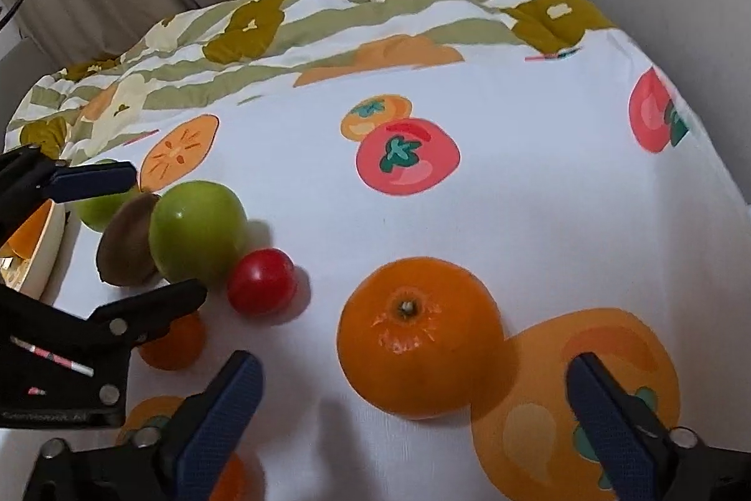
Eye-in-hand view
[request] How wide is the orange at column 418, row 330 from the gripper's point of view?
a: 0.05m
b: 0.08m
[reply] a
[request] The orange at column 418, row 330 is how far from the camera?
a: 0.07m
b: 0.12m
[reply] b
